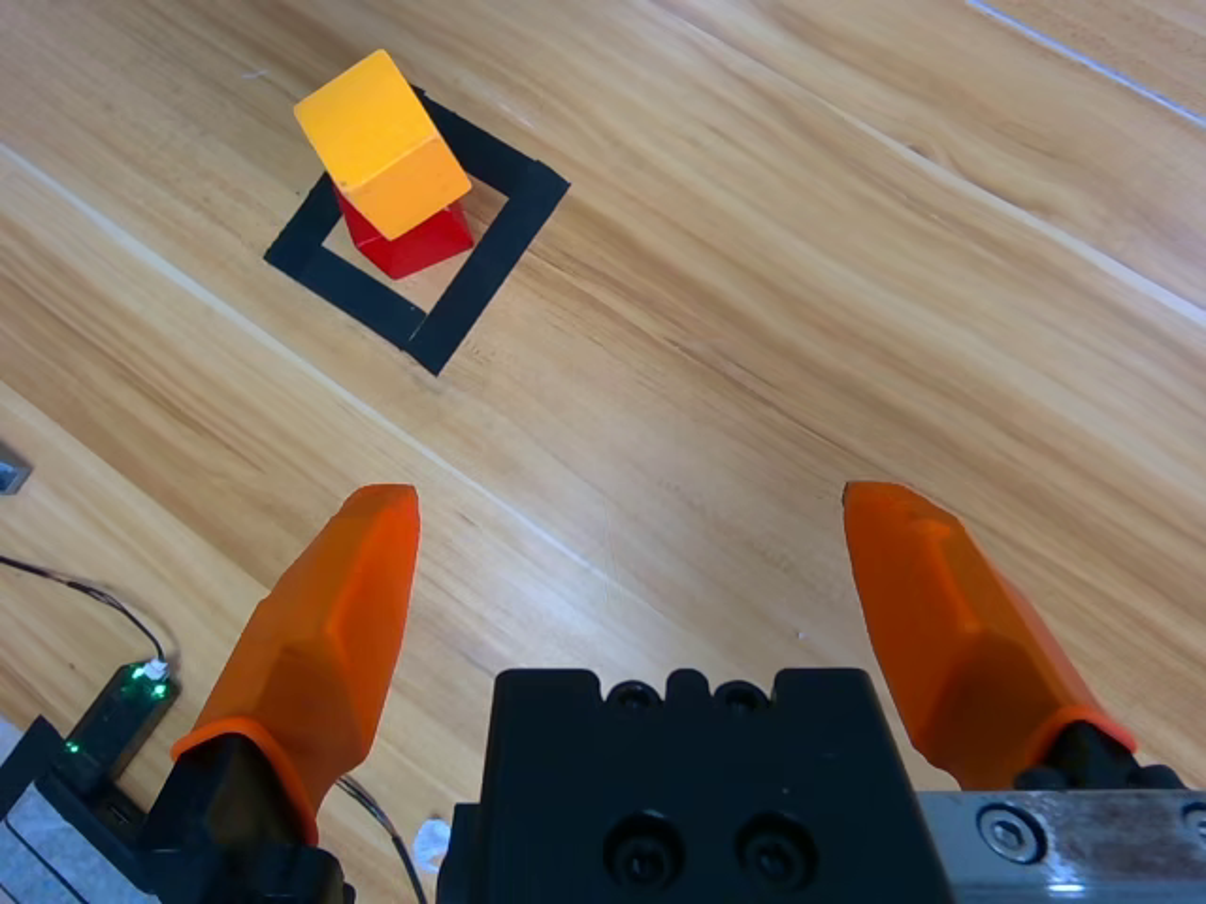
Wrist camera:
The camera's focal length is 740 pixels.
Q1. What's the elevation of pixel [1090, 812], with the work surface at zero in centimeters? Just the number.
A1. 22.4

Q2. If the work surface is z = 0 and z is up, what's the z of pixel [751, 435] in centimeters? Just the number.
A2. 0.0

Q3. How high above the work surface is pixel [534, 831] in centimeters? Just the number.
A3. 23.8

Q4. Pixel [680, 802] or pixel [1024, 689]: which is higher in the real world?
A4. pixel [680, 802]

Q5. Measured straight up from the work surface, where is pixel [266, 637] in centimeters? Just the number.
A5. 21.3

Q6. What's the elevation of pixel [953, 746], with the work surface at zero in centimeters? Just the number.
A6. 19.0

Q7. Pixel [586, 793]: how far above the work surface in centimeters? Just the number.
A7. 23.5

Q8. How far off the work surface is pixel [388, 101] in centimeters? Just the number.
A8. 8.1

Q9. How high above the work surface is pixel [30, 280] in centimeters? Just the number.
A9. 0.0

